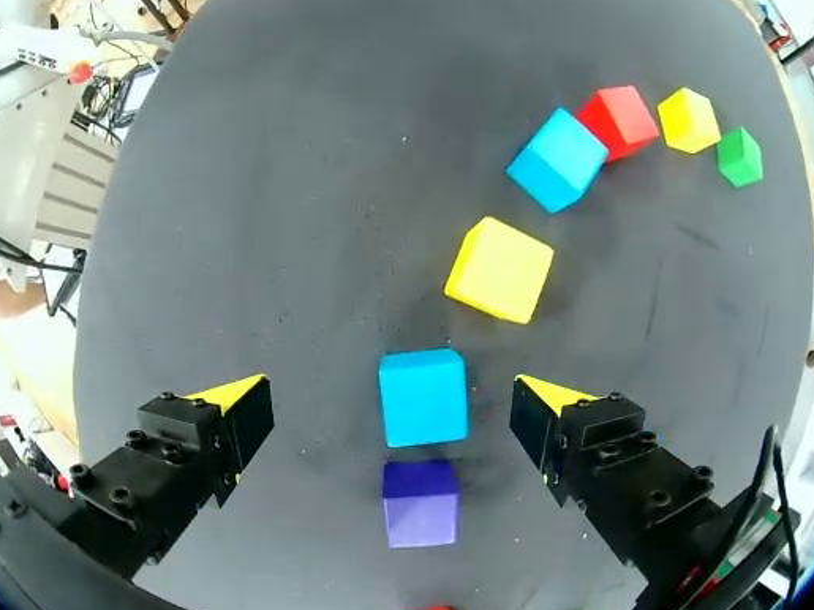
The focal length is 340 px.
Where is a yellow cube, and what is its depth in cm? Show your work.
Pixel: (500, 271)
Opposite edges: (483, 312), (517, 229)
Size in pixels = sqrt((517 - 483)^2 + (312 - 229)^2) = 90 px
True size ≈ 3.1 cm
Depth = focal length * true size / size in pixels = 340 * 3.1 / 90 = 11.7 cm
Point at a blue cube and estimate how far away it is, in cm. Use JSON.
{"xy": [422, 395], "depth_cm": 10.8}
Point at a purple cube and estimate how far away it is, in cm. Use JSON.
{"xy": [421, 500], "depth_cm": 10.3}
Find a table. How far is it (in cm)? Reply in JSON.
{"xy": [316, 133], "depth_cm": 14.7}
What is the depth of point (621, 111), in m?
0.12
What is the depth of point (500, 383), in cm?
13.6
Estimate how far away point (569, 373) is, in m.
0.14
